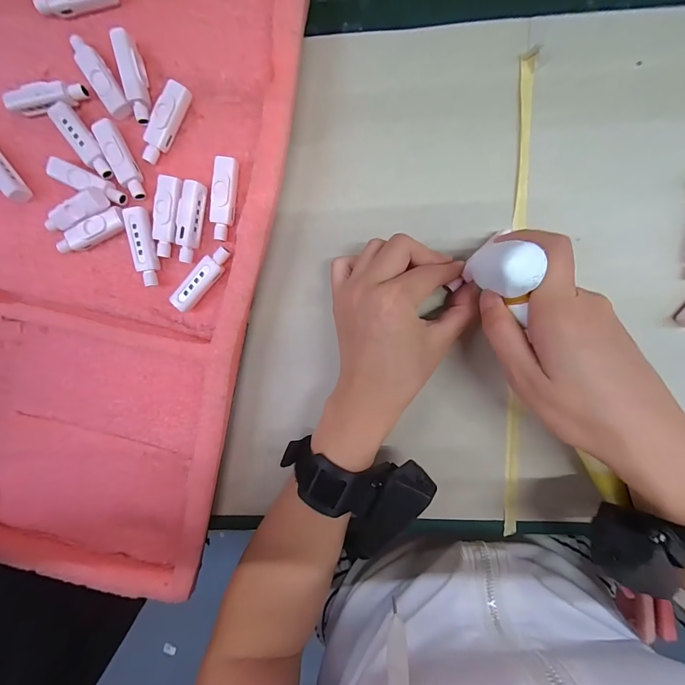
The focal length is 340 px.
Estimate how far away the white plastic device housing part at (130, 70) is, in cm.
24.3
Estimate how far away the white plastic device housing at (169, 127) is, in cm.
24.7
